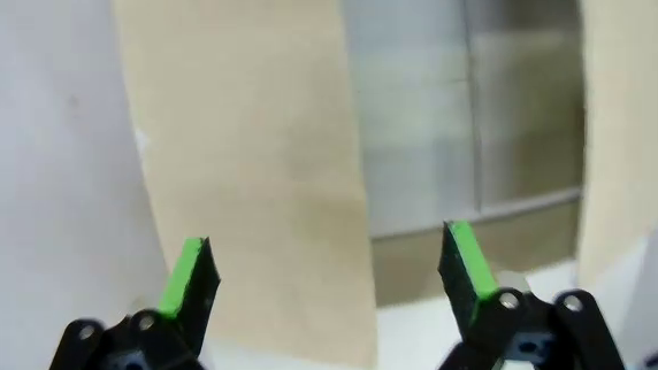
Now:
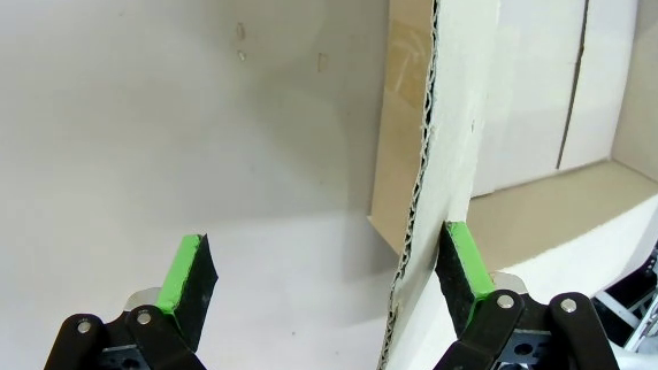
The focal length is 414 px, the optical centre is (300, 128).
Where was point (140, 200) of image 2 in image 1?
[37, 223]
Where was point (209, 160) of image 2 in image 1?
[71, 196]
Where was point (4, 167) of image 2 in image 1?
out of view
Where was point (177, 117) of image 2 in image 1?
[46, 164]
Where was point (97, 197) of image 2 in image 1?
[13, 219]
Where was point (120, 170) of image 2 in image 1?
[22, 201]
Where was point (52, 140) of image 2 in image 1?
out of view
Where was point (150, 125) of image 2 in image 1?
[33, 169]
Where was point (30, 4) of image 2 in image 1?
out of view
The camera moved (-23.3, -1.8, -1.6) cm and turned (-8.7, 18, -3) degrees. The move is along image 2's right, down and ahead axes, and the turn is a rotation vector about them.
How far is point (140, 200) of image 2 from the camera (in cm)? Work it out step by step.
In image 1: (37, 223)
Lens distortion: too large to triangulate
Depth by eye ≈ 25.9 cm
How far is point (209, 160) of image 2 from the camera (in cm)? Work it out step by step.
In image 1: (71, 196)
Lens distortion: too large to triangulate
Depth by eye ≈ 26.5 cm
